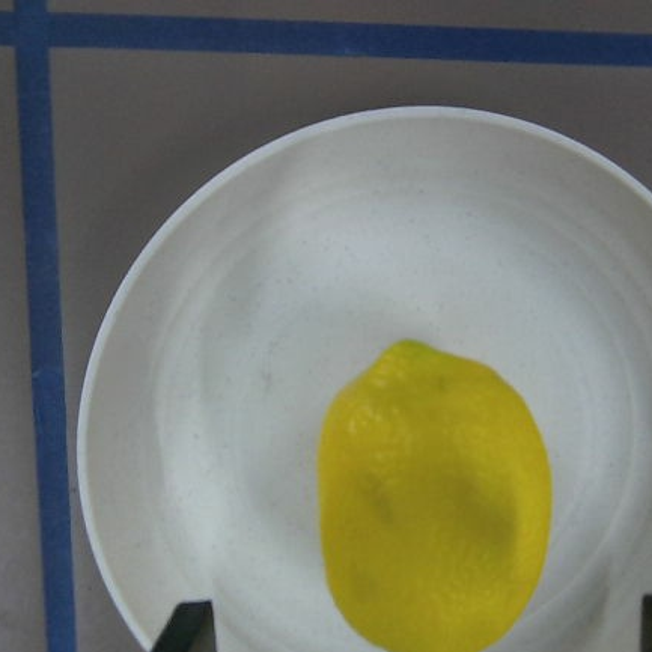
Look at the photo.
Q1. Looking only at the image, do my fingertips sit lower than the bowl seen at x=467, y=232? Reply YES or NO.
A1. YES.

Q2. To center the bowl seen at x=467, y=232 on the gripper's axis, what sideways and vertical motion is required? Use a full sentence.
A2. In the gripper frame, pointing the fingers straight at the bowl seen at x=467, y=232 calls for a shift of 1 in to the right and 4 in up.

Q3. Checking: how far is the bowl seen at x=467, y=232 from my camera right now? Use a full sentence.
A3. The bowl has a depth from the camera of 9 in.

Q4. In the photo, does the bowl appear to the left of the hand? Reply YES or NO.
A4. NO.

